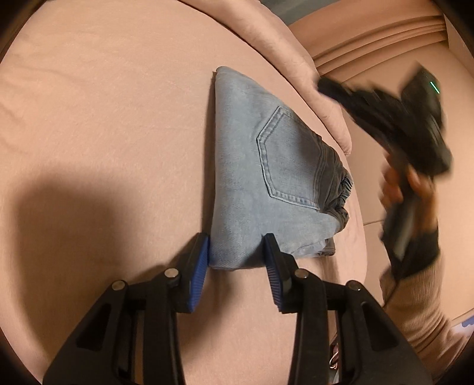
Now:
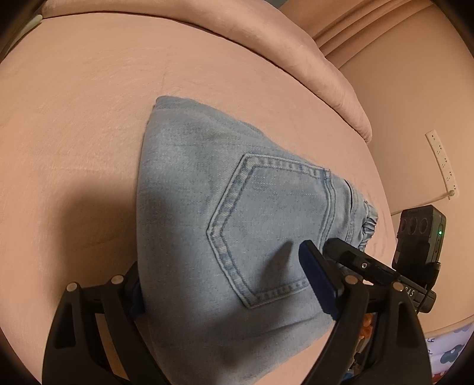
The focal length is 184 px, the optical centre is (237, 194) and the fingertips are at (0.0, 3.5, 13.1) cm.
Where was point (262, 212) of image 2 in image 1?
[286, 141]
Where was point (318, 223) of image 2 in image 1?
[315, 164]
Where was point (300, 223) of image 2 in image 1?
[306, 158]
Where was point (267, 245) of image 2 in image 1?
[287, 161]
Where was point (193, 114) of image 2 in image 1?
[248, 78]
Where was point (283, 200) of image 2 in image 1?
[298, 138]
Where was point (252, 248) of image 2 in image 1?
[279, 160]
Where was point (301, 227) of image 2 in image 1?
[307, 162]
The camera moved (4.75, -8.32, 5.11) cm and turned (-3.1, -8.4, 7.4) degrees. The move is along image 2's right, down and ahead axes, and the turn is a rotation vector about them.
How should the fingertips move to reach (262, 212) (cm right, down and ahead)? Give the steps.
In image 1: (286, 141)
Lens distortion: small
Without the rotation = (286, 141) rotated by (3.1, 8.4, -7.4) degrees = (309, 119)
Parallax in y = 119 − 212 = -93 px
Pixels from centre = 119 − 194 = -75 px
Depth = (focal length × move down − pixels from centre × move ahead) ÷ parallax = (184 × (-8.32) − (-75) × 5.11) ÷ (-93) = (-1530.88 − (-383.25)) ÷ (-93) = -1147.63 ÷ (-93) = 12.3 cm
Right of the camera = (x − centre x) × depth ÷ focal length = (262 − 237) × 12.3 ÷ 184 = 1.7 cm
Down from the camera = (y − centre y) × depth ÷ focal length = (212 − 194) × 12.3 ÷ 184 = 1.2 cm
From the fingertips = (right, down, depth) − fingertips = (1.7, 1.2, 12.3) − (0.0, 3.5, 13.1) = (1.7, -2.3, -0.8) cm
Would closing now pinch that exact spot? no
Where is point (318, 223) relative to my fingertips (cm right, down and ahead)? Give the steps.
In image 1: (315, 164)
Lens distortion: small
Without the rotation = (315, 164) rotated by (3.1, 8.4, -7.4) degrees = (345, 138)
Parallax in y = 138 − 223 = -85 px
Pixels from centre = 138 − 194 = -56 px
Depth = (focal length × move down − pixels from centre × move ahead) ÷ parallax = (184 × (-8.32) − (-56) × 5.11) ÷ (-85) = (-1530.88 − (-286.16)) ÷ (-85) = -1244.72 ÷ (-85) = 14.6 cm
Right of the camera ≈ 6.9 cm
Down from the camera ≈ 2.4 cm
From the fingertips = (right, down, depth) − fingertips = (6.9, 2.4, 14.6) − (0.0, 3.5, 13.1) = (6.9, -1.1, 1.5) cm
Would closing now pinch that exact spot? no
